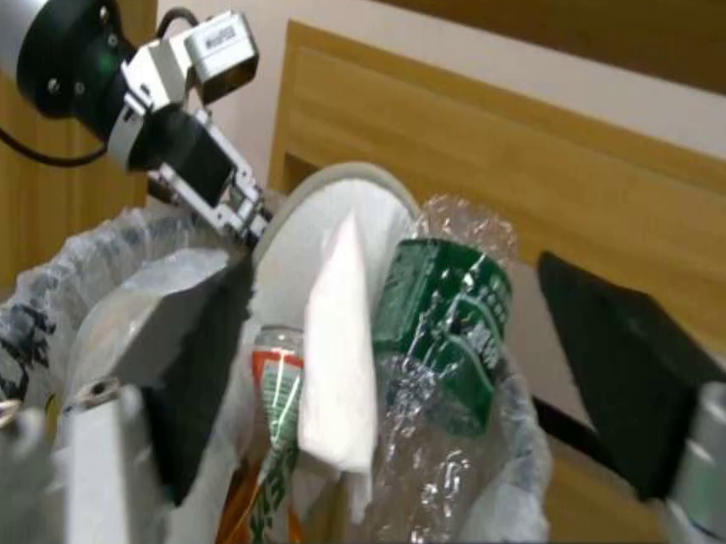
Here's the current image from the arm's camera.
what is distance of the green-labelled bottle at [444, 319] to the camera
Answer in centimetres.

Maybe 17.0 centimetres.

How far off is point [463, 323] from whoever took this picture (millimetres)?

172 millimetres, roughly.

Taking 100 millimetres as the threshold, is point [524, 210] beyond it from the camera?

Yes.

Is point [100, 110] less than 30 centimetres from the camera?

Yes.

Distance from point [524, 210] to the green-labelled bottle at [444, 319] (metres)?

roughly 0.171 metres

